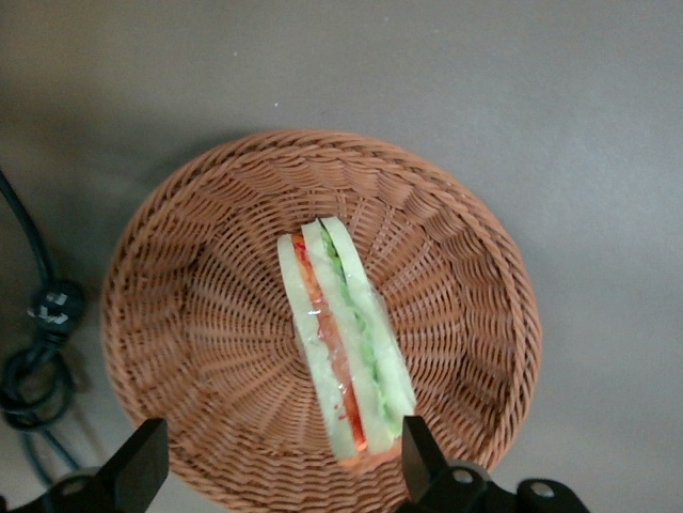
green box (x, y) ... not in frame
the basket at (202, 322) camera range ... 12.4 in
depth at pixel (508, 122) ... 11.1 in
